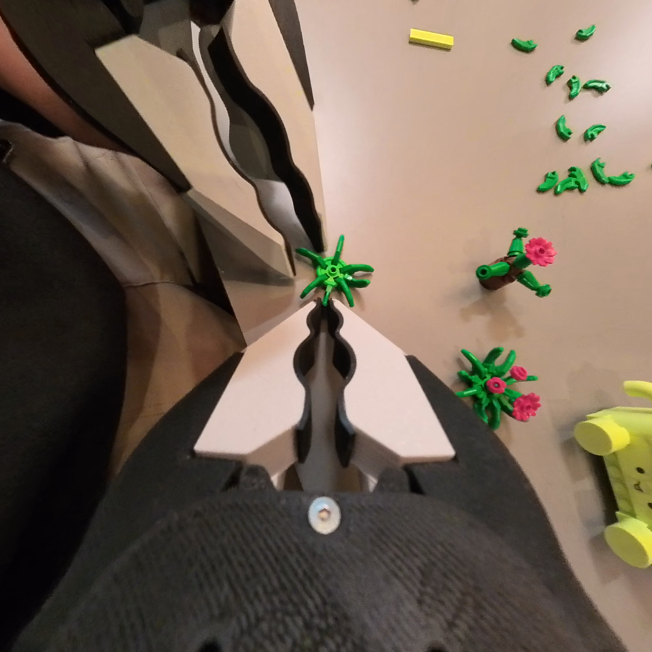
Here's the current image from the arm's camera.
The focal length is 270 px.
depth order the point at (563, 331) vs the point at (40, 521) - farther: the point at (563, 331)
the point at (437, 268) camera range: 16.8 centimeters
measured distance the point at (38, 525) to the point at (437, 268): 22.1 centimeters
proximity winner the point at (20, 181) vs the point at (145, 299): the point at (20, 181)
